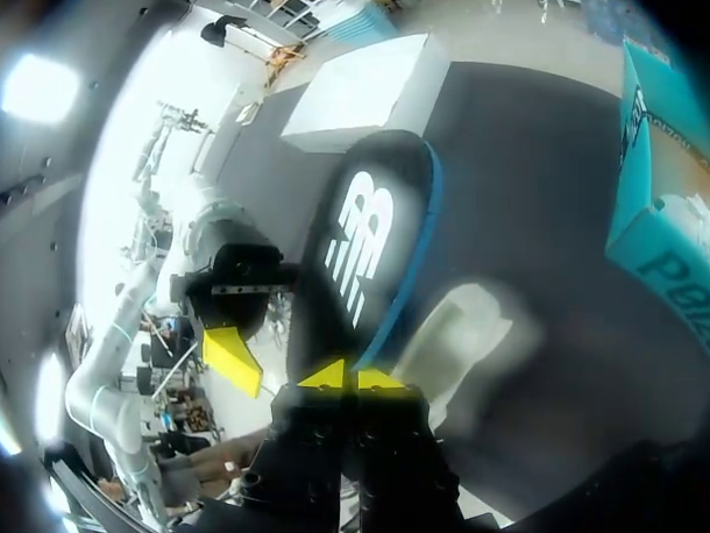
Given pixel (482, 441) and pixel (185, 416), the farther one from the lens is pixel (185, 416).
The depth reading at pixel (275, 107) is 38.1 inches.
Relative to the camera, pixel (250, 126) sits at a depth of 45.8 inches.
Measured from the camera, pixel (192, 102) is 106.9 inches away.
